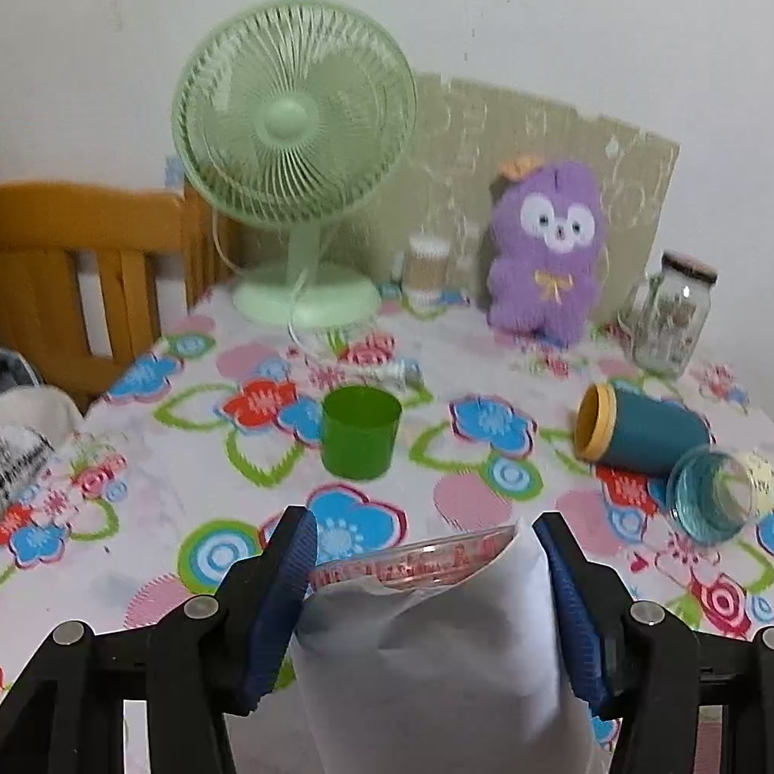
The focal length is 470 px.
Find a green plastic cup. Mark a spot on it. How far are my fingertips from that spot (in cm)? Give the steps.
Where the fingertips would meet: at (418, 518), depth ≈ 13.1 cm
Green plastic cup: at (361, 460), depth ≈ 30.1 cm
Forward = object depth - fingertip depth = 30.1 - 13.1 = 17.0 cm
Right of the fingertips ≈ -3.7 cm
Down from the fingertips ≈ 0.7 cm
Total distance = sqrt(forward^2 + right^2 + down^2) = sqrt(17.0^2 + (-3.7)^2 + 0.7^2) = 17.4 cm
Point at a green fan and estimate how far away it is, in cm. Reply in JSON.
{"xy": [293, 107], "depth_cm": 31.9}
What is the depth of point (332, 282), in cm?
53.6
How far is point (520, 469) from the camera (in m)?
0.343
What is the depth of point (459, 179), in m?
0.555
